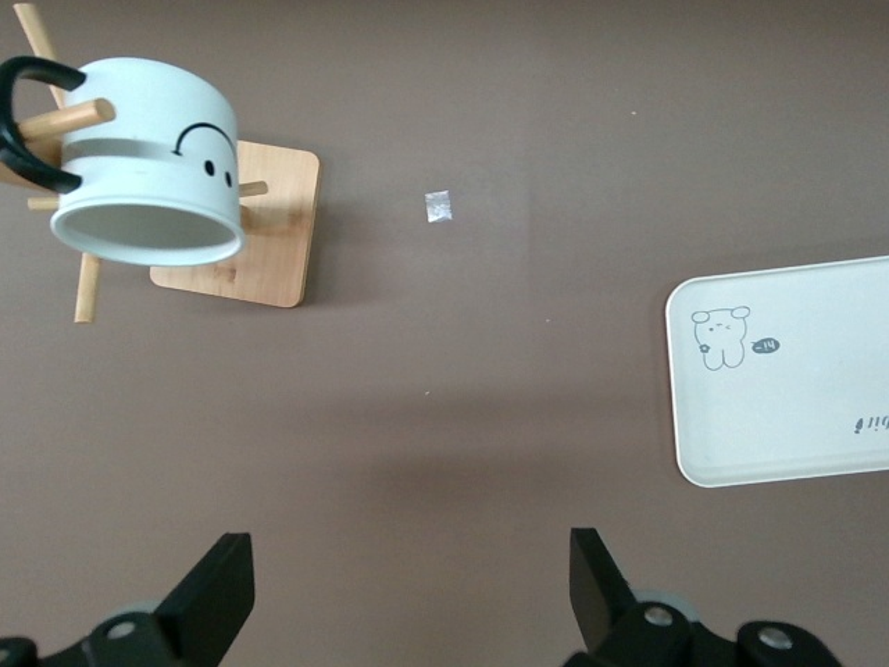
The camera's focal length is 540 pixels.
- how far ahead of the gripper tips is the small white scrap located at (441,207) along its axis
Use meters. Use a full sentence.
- The approach-axis offset between the TCP and the small white scrap located at (441,207) is 0.40 m.
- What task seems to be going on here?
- A gripper seems to be moving a mug between a wooden rack and a tray.
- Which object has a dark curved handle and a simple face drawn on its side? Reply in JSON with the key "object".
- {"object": "mug"}
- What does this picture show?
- A white mug with a dark handle hangs on a wooden peg stand at the left, a pale tray with a cartoon drawing lies at the right, and two black gripper fingers reach in from the bottom over a brown surface.
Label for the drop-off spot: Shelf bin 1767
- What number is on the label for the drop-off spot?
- The drop-off label gives the number 1767.
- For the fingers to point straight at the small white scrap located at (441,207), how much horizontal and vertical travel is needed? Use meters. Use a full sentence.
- The lateral and vertical move bringing the gripper in line with the small white scrap located at (441,207) is 0.00 m right and 0.16 m up.
